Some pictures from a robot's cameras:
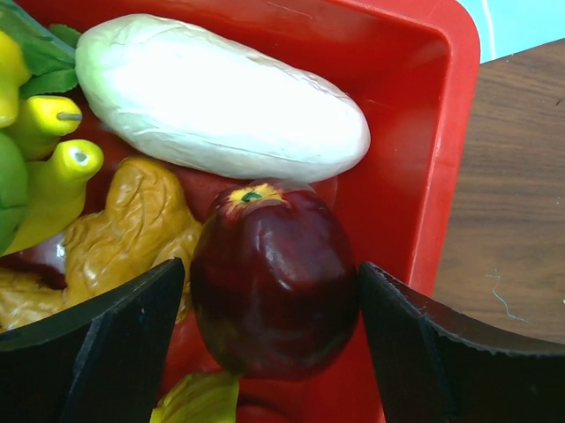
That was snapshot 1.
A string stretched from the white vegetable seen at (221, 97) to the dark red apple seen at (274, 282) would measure 7.1 centimetres.
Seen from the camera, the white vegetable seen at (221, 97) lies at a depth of 12.9 centimetres.
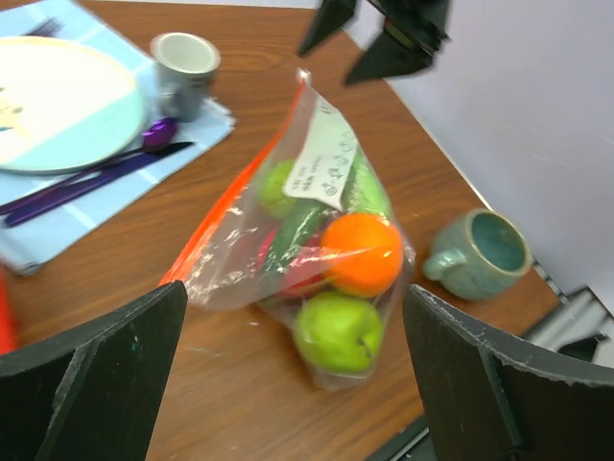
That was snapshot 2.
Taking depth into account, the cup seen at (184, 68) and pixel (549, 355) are 45.7 centimetres apart.
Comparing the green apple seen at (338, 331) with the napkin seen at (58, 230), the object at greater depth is the napkin.
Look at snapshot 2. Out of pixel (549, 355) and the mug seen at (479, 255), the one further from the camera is the mug seen at (479, 255).
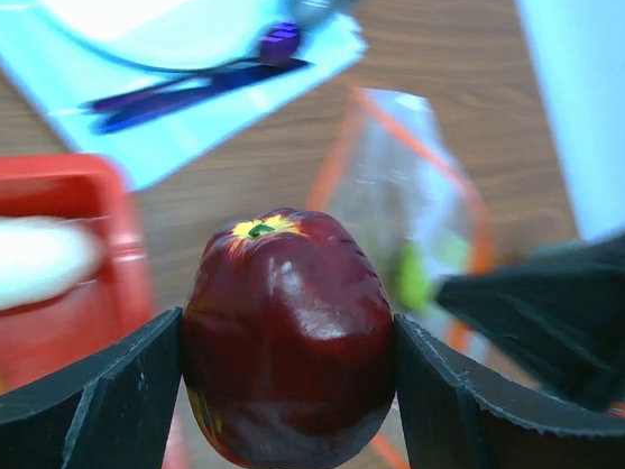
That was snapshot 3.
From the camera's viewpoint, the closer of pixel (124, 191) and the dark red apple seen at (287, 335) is the dark red apple seen at (287, 335).
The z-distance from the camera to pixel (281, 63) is 41.1 centimetres.
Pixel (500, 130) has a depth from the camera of 57.6 centimetres.
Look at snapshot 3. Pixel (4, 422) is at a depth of 6.0 centimetres.
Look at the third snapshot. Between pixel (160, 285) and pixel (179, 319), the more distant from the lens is pixel (160, 285).
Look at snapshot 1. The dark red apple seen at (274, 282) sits 11.5 centimetres from the camera.
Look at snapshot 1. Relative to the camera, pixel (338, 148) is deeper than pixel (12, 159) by 4.9 centimetres.
